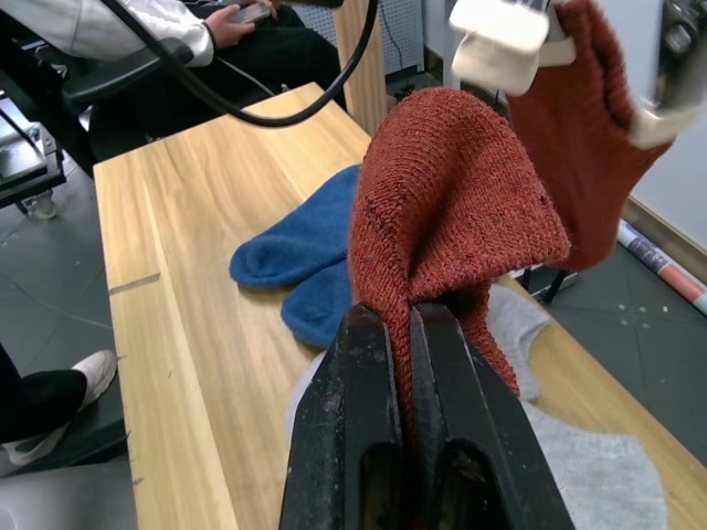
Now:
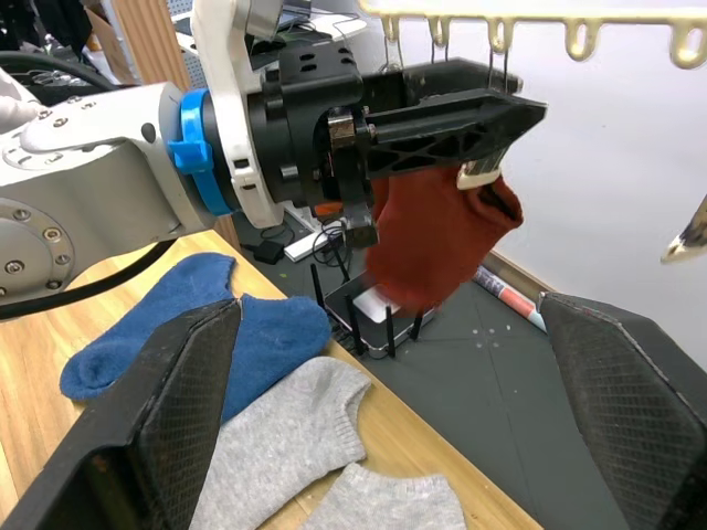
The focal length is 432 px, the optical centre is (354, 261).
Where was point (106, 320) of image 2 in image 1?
[270, 218]
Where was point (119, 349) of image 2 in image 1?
[284, 245]
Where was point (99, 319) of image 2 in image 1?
[264, 216]
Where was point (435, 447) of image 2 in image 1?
[624, 407]
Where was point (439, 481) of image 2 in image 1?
[631, 445]
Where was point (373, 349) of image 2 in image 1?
hidden
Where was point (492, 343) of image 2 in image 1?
[640, 323]
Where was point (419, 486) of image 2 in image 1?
[604, 443]
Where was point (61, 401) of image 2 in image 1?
[229, 285]
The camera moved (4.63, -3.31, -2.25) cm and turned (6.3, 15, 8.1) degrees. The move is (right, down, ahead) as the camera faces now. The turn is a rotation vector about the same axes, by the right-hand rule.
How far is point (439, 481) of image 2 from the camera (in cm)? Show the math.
Match in image 1: (631, 445)
Lens distortion: small
Corrected for the turn = (631, 445) rotated by (-6.3, -15, -8.1) degrees = (524, 445)
Disparity in x = 524 - 439 = 85 px
Pixels from centre = 524 - 354 = 170 px
Depth = (focal length * move right - pixels from centre * move ahead) / disparity = (432 * 4.63 - 170 * (-2.25)) / 85 = (2000.16 - (-382.5)) / 85 = 2382.66 / 85 = 28.0 cm
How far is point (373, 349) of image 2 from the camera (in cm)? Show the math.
Match in image 1: hidden, so can't triangulate
Depth ~ 101.4 cm
